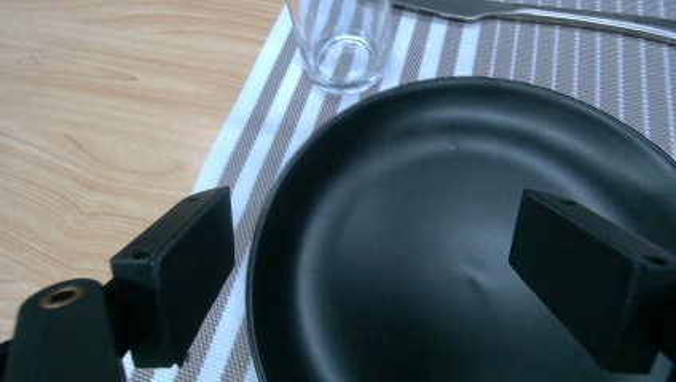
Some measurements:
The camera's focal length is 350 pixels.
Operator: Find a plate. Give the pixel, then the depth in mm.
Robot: [447, 239], 180mm
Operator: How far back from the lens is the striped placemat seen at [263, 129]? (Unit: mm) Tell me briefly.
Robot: The range from the camera to the striped placemat seen at [263, 129] is 228mm.
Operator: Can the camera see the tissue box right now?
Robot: nope
